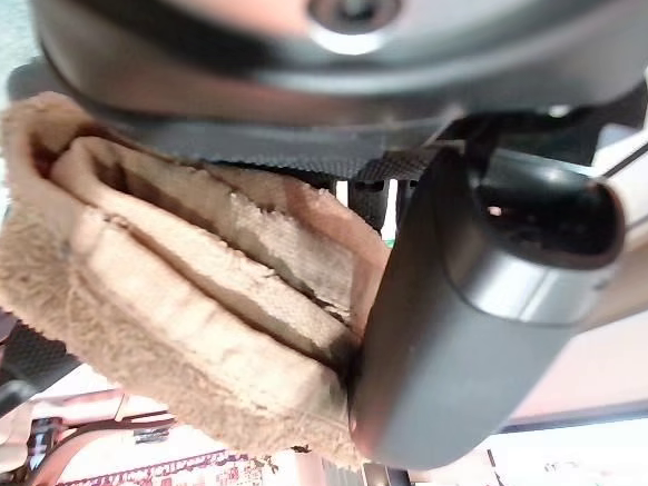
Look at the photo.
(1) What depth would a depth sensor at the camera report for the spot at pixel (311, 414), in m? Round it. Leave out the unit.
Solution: 0.09
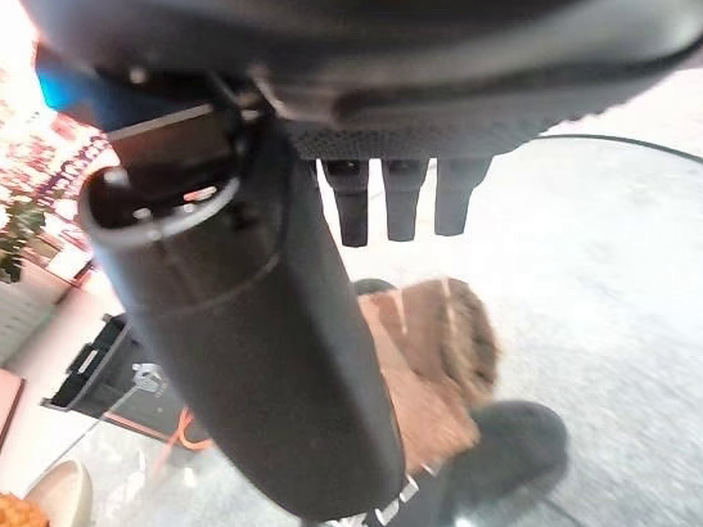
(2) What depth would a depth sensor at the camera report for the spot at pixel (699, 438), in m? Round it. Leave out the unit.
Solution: 0.37
